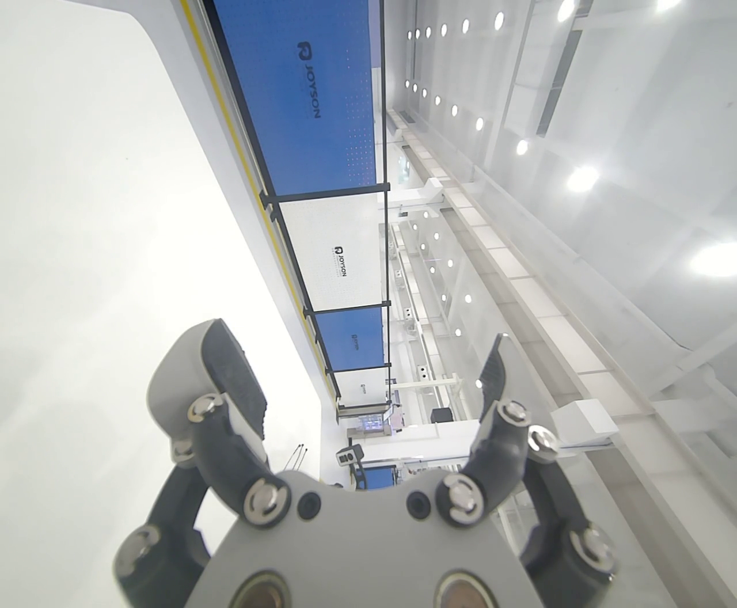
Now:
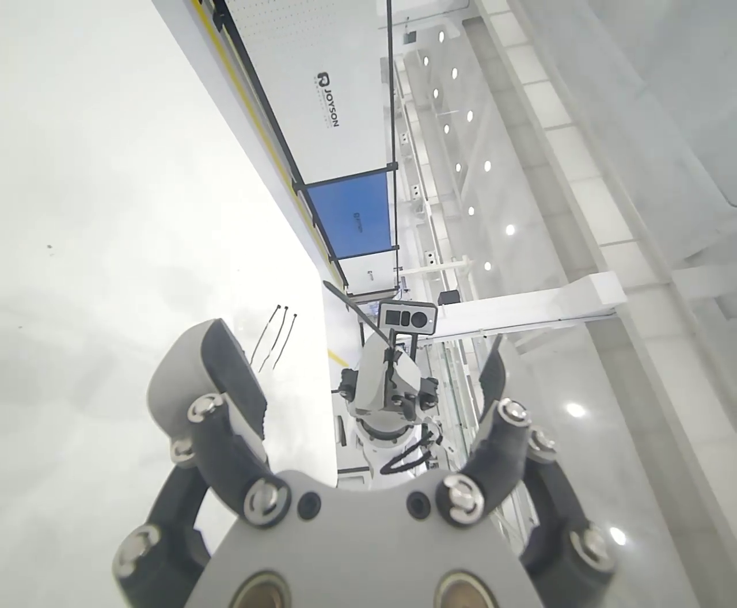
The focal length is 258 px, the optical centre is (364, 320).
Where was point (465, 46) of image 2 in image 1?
[443, 222]
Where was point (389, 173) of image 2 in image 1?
[383, 307]
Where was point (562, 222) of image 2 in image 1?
[538, 350]
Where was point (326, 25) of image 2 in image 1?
[343, 221]
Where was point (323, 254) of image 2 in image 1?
[321, 367]
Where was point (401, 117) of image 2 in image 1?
[395, 259]
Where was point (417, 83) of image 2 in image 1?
[409, 239]
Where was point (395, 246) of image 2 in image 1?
[387, 363]
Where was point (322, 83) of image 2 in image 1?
[337, 252]
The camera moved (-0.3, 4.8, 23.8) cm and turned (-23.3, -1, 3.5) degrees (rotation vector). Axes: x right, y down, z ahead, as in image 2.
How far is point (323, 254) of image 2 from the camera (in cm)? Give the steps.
Match in image 1: (321, 367)
Lens distortion: small
Corrected for the turn = (321, 367) rotated by (23.3, 1, -3.5) degrees = (325, 263)
Parallax in y = 263 - 254 = 9 px, too small to triangulate
Estimated depth ≈ 312.3 cm
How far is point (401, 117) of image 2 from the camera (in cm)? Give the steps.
Match in image 1: (395, 259)
Lens distortion: small
Corrected for the turn = (395, 259) rotated by (23.3, 1, -3.5) degrees = (398, 126)
Parallax in y = 126 - 117 = 9 px, too small to triangulate
Estimated depth ≈ 590.7 cm
